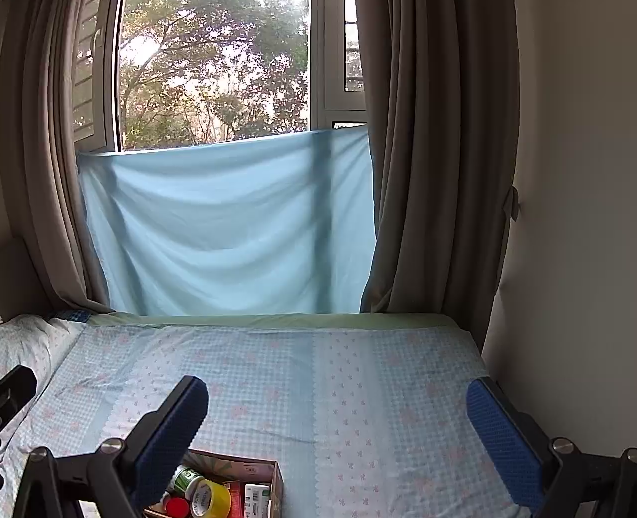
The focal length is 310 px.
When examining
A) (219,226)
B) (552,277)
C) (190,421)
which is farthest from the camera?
(219,226)

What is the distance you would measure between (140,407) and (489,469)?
0.926 m

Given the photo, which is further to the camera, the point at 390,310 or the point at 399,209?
the point at 390,310

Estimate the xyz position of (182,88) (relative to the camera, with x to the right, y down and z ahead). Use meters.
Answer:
(-0.544, -0.692, 0.994)

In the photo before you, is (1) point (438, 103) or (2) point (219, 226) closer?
(1) point (438, 103)

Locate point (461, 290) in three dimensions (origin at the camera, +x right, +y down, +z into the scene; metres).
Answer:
(0.535, 0.109, 1.053)

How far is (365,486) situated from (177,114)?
135.9 centimetres

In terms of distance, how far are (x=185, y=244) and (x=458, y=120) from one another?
111.5 cm

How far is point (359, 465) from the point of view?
559 millimetres

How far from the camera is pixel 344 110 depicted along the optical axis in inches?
39.98

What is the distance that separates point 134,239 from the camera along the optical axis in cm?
119.9

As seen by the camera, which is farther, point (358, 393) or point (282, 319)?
point (282, 319)

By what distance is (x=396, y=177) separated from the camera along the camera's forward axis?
2.822ft

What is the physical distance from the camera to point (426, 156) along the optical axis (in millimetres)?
821

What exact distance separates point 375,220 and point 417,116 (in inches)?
14.60

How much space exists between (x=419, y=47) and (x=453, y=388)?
3.181ft

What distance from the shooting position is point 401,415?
67.2 centimetres

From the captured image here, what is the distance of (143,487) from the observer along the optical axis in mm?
57

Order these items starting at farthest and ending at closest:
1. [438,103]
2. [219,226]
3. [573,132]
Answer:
[219,226], [438,103], [573,132]

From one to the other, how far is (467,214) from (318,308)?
738mm

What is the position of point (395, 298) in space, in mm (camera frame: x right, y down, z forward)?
(272, 139, 1055)

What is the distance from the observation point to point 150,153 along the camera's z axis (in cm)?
106.0

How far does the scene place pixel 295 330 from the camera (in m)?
0.993
